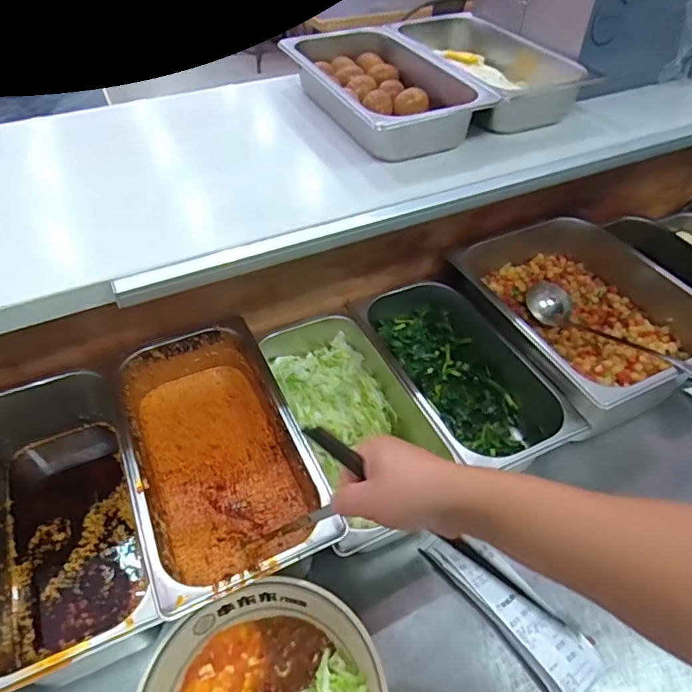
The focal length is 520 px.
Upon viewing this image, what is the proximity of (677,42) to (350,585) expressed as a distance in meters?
0.819

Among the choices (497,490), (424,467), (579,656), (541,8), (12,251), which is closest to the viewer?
(497,490)

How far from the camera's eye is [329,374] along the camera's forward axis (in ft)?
2.453

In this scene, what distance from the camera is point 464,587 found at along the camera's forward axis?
1.904ft

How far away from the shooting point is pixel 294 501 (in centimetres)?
57.2

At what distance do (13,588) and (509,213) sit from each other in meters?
0.767

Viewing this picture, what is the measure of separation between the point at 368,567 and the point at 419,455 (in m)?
0.281

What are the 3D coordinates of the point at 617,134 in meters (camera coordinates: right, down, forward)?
(0.346, -0.270, 0.669)

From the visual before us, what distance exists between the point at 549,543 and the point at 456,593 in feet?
1.006

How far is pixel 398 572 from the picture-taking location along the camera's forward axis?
0.604 metres

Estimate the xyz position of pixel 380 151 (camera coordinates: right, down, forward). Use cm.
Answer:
(4.1, -23.3, 62.9)

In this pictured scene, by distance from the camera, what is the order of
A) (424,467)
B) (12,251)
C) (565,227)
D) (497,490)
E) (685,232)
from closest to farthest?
(497,490)
(424,467)
(565,227)
(685,232)
(12,251)

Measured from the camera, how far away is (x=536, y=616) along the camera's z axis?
55.7cm

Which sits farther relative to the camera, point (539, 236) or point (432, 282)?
point (539, 236)

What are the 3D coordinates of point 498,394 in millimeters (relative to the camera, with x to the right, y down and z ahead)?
(211, 67, 729)

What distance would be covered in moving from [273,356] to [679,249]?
69.4cm

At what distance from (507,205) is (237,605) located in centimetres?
61.5

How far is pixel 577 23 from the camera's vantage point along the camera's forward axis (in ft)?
2.197

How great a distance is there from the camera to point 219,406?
655mm

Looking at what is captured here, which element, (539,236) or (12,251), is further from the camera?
(12,251)

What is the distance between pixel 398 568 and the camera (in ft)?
1.991

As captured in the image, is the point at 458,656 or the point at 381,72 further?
the point at 381,72

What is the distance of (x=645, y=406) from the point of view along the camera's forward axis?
0.725 m
